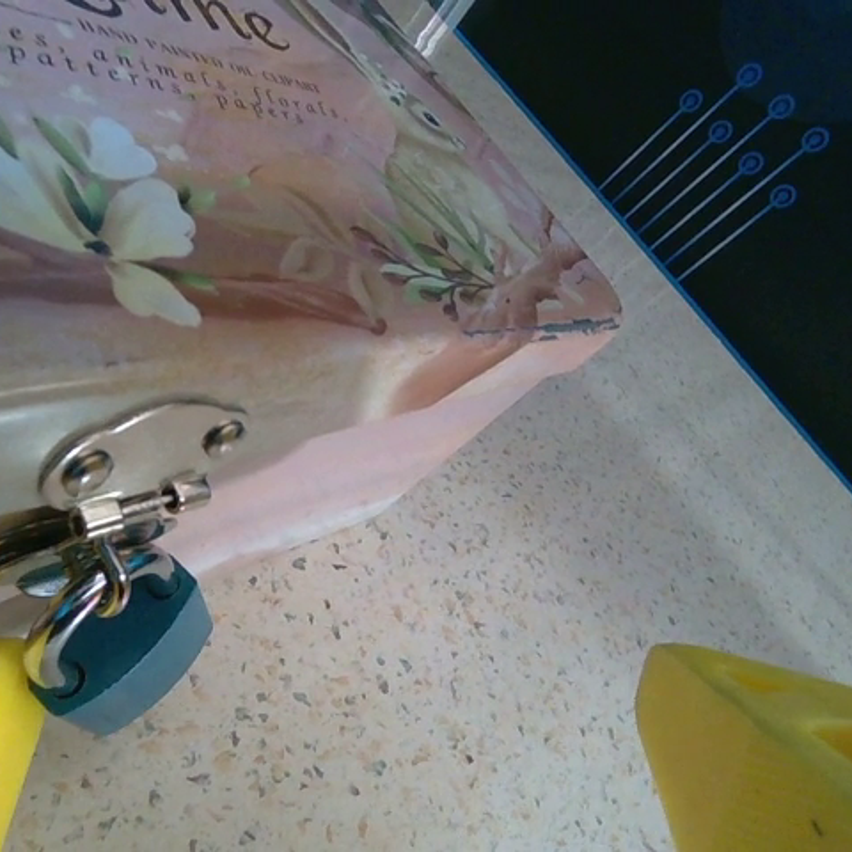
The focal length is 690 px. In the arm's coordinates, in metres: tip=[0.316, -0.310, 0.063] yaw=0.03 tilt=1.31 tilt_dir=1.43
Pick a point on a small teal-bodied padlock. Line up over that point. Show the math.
Small teal-bodied padlock: at (126, 643)
Where the gripper would land: (177, 783)
Gap right in the picture ≈ -0.027 m
Gap up in the picture ≈ 0.001 m
Picture right, in the arm's axes = (cos(yaw), sin(yaw)) = (cos(0.03), sin(0.03)) = (1.000, 0.030)
Picture up, in the arm's axes = (-sin(yaw), cos(yaw)) = (-0.030, 1.000)
Move = gap right * picture right + gap up * picture up = -0.027 * (1.000, 0.030) + 0.001 * (-0.030, 1.000) = (-0.027, 0.000) m
Target = tip + move = (0.316, -0.310) + (-0.027, 0.000) = (0.289, -0.310) m
Distance to move = sqrt((-0.027)^2 + 0.000^2) = 0.027 m
Lined up before moving (within 0.02 m)? 0.027 >= 0.02, so no
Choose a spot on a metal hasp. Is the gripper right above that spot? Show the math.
Metal hasp: at (141, 453)
Where the gripper would land: (177, 783)
Gap right in the picture ≈ -0.039 m
Gap up in the picture ≈ 0.004 m
Picture right, in the arm's axes = (cos(yaw), sin(yaw)) = (cos(0.03), sin(0.03)) = (1.000, 0.030)
Picture up, in the arm's axes = (-sin(yaw), cos(yaw)) = (-0.030, 1.000)
Move = gap right * picture right + gap up * picture up = -0.039 * (1.000, 0.030) + 0.004 * (-0.030, 1.000) = (-0.039, 0.003) m
Target = tip + move = (0.316, -0.310) + (-0.039, 0.003) = (0.277, -0.307) m
Distance to move = sqrt((-0.039)^2 + 0.003^2) = 0.039 m
Lined up (within 0.02 m)? 0.039 >= 0.02, so no
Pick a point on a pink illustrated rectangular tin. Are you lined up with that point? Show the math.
Pink illustrated rectangular tin: at (27, 213)
Where the gripper would land: (177, 783)
Gap right in the picture ≈ -0.058 m
Gap up in the picture ≈ 0.017 m
Picture right, in the arm's axes = (cos(yaw), sin(yaw)) = (cos(0.03), sin(0.03)) = (1.000, 0.030)
Picture up, in the arm's axes = (-sin(yaw), cos(yaw)) = (-0.030, 1.000)
Move = gap right * picture right + gap up * picture up = -0.058 * (1.000, 0.030) + 0.017 * (-0.030, 1.000) = (-0.059, 0.015) m
Target = tip + move = (0.316, -0.310) + (-0.059, 0.015) = (0.257, -0.295) m
Distance to move = sqrt((-0.059)^2 + 0.015^2) = 0.061 m
Lined up (within 0.02 m)? 0.061 >= 0.02, so no
